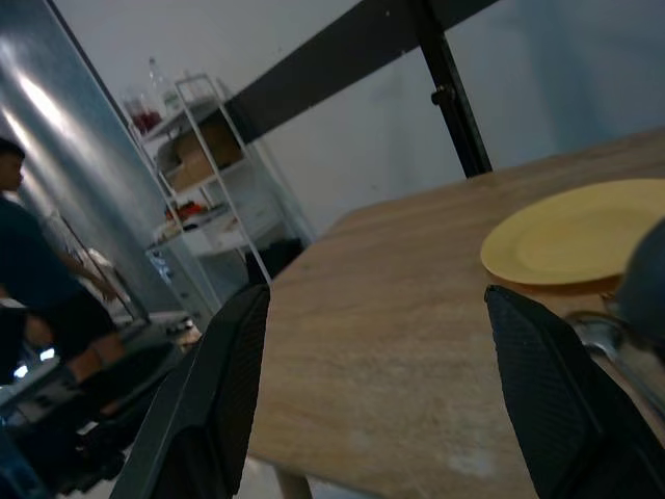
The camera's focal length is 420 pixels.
viewer distance to pixel (x=221, y=413) ... 70 millimetres.
pixel (x=428, y=22)-pixel (x=585, y=474) closer to camera ... Pixel (x=585, y=474).
pixel (x=537, y=388) compared to pixel (x=449, y=85), nearer ... Pixel (x=537, y=388).
measured distance pixel (x=537, y=388) to pixel (x=428, y=22) ... 1121 millimetres.
depth at pixel (x=450, y=369) ... 350 millimetres.
camera depth of pixel (x=533, y=338) ... 83 millimetres.
